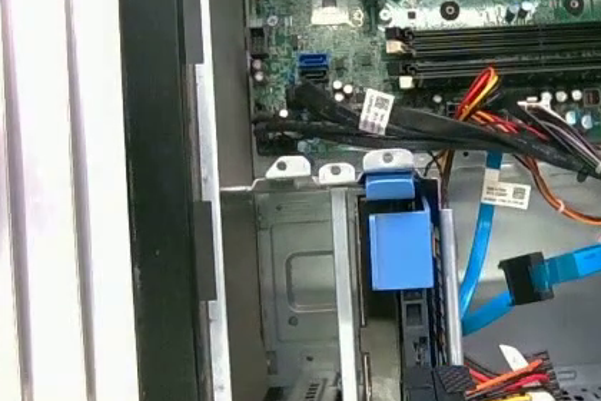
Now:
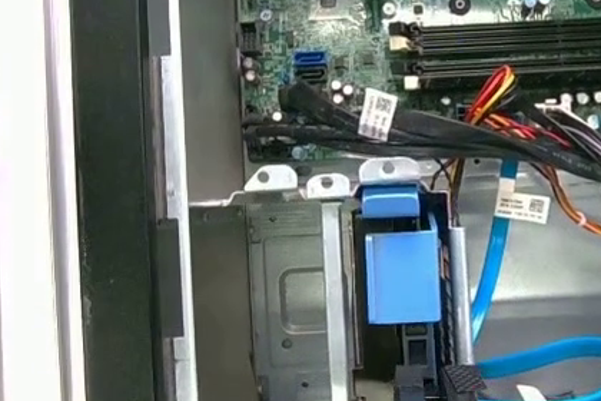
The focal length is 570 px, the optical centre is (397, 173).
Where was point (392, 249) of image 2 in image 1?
[392, 227]
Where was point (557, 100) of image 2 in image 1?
[538, 98]
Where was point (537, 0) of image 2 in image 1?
[520, 7]
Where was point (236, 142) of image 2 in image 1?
[246, 137]
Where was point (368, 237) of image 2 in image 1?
[371, 216]
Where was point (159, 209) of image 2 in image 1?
[195, 192]
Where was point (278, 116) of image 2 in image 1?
[284, 113]
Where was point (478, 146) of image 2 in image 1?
[467, 140]
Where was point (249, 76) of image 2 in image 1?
[258, 77]
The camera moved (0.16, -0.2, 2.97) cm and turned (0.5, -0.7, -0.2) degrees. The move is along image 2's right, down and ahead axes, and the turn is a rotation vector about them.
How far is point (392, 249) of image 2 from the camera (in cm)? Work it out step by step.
In image 1: (392, 227)
Lens distortion: small
With the camera's turn undone = (392, 227) rotated by (-0.5, 0.7, 0.2) degrees = (399, 232)
Shift in y = 232 - 249 = -17 px
Pixels from centre = 232 - 173 = 59 px
Depth = (focal length * move down - pixels from centre * move ahead) / shift = (570 * (-0.2) - 59 * 2.97) / (-17) = (-114 - 175.23) / (-17) = -289.23 / (-17) = 17.0 cm
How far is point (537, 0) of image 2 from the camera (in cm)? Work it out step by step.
In image 1: (520, 7)
Lens distortion: small
With the camera's turn undone = (520, 7) rotated by (-0.5, 0.7, 0.2) degrees = (528, 12)
Shift in y = 12 - 0 = 12 px
Pixels from centre = 12 - 173 = -161 px
Depth = (focal length * move down - pixels from centre * move ahead) / shift = (570 * (-0.2) - (-161) * 2.97) / 12 = (-114 - (-478.17)) / 12 = 364.17 / 12 = 30.3 cm
